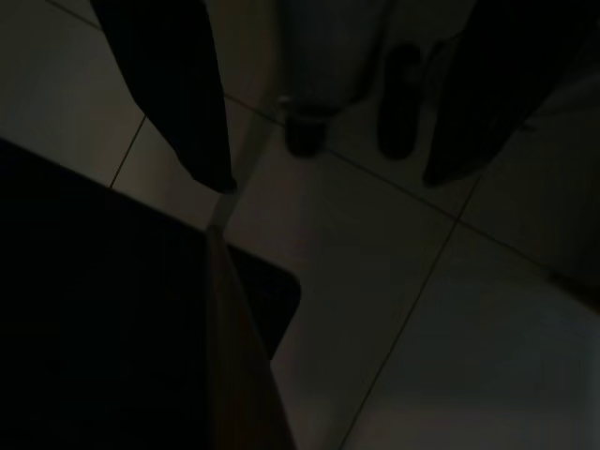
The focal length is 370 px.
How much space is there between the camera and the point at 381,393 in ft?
2.53

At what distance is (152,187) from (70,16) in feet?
1.05

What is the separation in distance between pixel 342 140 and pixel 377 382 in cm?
49.5

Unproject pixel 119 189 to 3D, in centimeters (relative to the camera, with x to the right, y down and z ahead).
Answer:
(-33.1, -7.7, 67.4)

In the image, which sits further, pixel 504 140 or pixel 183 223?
pixel 183 223

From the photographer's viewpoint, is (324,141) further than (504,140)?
Yes

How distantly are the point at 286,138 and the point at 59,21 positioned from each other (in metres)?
0.44

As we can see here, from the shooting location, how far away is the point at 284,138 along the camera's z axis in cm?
67.3

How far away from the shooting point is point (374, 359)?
756mm

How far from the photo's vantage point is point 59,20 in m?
0.63

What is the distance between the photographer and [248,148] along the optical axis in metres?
0.68

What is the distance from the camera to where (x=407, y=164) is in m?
0.69

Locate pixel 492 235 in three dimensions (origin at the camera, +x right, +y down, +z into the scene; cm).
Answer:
(37.8, 0.8, 72.3)

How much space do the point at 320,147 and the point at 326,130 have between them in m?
0.03

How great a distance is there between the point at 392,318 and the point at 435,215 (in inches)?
8.70

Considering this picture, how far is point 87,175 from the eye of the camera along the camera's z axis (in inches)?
26.29

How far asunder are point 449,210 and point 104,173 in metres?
0.65

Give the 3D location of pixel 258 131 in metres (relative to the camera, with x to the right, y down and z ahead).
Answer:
(-0.076, -0.181, 0.670)

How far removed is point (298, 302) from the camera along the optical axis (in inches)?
28.49

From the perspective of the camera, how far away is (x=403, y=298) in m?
0.73
